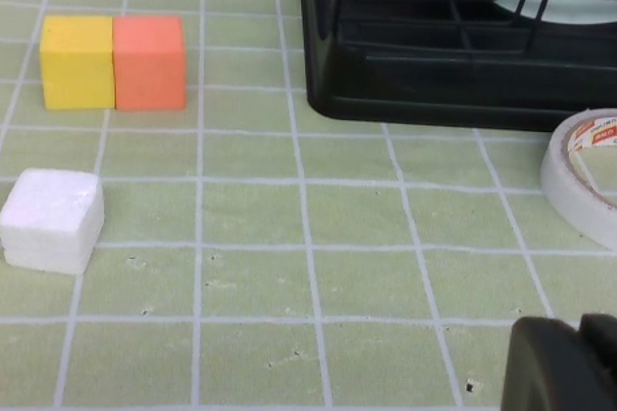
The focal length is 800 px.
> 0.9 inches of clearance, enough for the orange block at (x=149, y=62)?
No
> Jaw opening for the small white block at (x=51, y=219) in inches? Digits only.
1.7
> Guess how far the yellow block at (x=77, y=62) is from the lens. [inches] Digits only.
16.4
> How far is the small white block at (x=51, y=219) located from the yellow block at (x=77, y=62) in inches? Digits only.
4.5
